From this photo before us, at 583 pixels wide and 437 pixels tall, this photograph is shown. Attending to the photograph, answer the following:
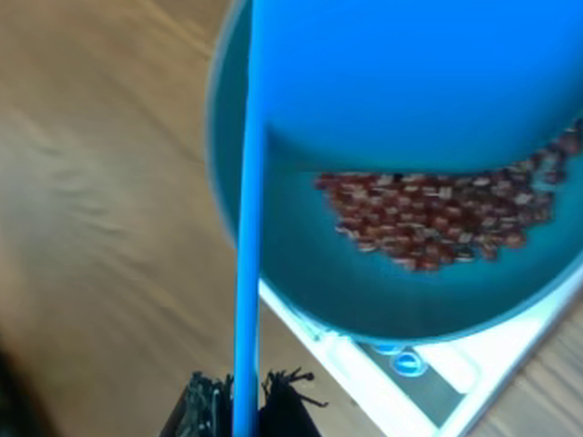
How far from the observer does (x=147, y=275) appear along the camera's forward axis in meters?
0.433

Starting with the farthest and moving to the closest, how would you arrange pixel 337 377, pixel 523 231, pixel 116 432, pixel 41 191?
pixel 41 191 > pixel 116 432 > pixel 337 377 > pixel 523 231

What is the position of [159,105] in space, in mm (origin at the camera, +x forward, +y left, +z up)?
(435, 98, 85)

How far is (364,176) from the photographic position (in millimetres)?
259

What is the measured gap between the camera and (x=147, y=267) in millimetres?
434

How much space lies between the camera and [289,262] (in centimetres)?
24.4

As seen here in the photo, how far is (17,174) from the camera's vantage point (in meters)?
0.564

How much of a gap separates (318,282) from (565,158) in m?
0.103

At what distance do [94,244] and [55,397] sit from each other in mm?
140

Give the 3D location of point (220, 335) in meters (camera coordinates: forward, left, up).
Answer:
(0.383, 0.046, -0.075)

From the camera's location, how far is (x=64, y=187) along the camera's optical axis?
51.0 cm

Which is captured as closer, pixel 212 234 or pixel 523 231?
pixel 523 231

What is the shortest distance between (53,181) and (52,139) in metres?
0.040

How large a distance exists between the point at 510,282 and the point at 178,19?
1.026 ft

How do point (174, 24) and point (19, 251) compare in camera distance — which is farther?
point (19, 251)

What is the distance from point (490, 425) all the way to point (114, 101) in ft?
1.170

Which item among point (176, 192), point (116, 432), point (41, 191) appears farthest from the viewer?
point (41, 191)

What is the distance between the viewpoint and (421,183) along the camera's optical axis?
244 mm

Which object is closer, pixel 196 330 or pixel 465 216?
pixel 465 216

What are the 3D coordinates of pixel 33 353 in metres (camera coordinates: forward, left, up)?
(0.528, 0.234, -0.122)

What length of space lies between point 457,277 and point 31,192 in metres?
0.436

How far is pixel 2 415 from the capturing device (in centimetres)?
50.4

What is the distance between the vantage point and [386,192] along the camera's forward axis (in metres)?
0.251
